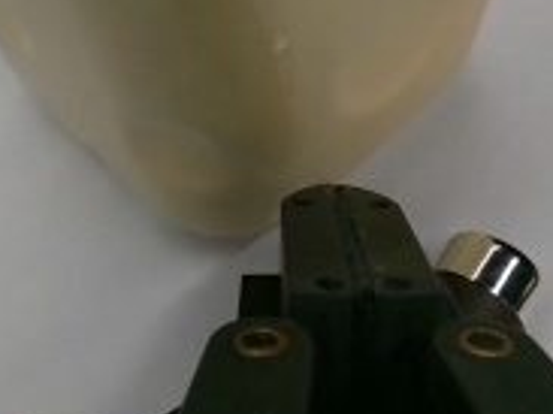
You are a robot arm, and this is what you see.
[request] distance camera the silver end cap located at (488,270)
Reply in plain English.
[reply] Seen from the camera, the silver end cap located at (488,270) lies at a depth of 4.0 inches.
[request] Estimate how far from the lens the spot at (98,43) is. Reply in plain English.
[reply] The estimated depth of the spot at (98,43) from the camera is 3.1 inches.
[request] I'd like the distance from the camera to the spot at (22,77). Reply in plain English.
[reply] Looking through the camera, the spot at (22,77) is about 5.2 inches away.
